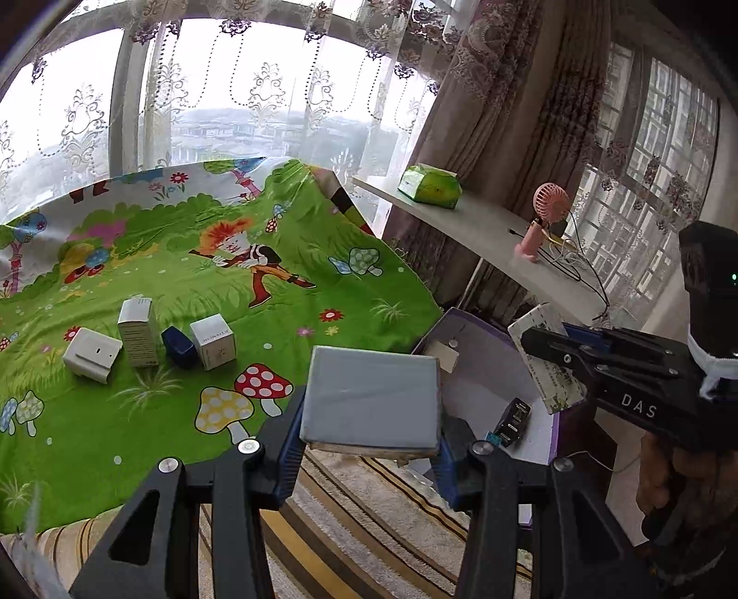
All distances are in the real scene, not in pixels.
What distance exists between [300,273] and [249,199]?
24.6 cm

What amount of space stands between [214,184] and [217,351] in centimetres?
47.0

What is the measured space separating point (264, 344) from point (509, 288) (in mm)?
1449

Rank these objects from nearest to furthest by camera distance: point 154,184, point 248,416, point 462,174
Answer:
1. point 248,416
2. point 154,184
3. point 462,174

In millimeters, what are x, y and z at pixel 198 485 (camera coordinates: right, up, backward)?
(-48, -48, -61)

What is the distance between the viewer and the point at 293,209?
51.1 cm

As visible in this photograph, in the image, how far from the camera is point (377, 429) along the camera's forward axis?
0.083 m

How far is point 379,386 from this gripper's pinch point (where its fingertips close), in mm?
44

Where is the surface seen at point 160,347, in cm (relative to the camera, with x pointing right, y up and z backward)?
(-24.9, -3.5, -28.3)

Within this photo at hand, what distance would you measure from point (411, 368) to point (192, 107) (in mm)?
738

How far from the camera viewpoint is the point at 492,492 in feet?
0.189

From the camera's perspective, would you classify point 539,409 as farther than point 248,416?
Yes

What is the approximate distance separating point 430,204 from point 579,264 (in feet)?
1.833

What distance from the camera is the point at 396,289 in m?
0.472

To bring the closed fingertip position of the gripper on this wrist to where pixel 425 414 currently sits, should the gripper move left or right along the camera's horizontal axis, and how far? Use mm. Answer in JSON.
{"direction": "right", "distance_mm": 20}

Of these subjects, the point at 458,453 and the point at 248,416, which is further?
the point at 248,416

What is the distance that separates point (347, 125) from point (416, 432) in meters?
0.883

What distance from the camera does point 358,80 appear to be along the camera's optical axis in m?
0.606

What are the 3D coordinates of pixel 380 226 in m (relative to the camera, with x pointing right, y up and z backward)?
(0.063, 0.370, -1.090)

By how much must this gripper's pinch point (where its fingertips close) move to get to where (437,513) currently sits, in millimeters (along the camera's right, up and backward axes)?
(50, -97, -25)

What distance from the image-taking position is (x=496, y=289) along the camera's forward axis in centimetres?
148.1

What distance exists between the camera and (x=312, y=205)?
503mm

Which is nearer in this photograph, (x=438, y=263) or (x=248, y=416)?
(x=248, y=416)

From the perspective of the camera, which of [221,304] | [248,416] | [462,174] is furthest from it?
[462,174]

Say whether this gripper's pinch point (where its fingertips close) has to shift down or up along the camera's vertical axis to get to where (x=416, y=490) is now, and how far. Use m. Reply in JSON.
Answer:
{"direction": "down", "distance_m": 0.088}

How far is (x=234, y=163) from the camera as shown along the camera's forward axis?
0.585 meters

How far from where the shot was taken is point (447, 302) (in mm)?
1477
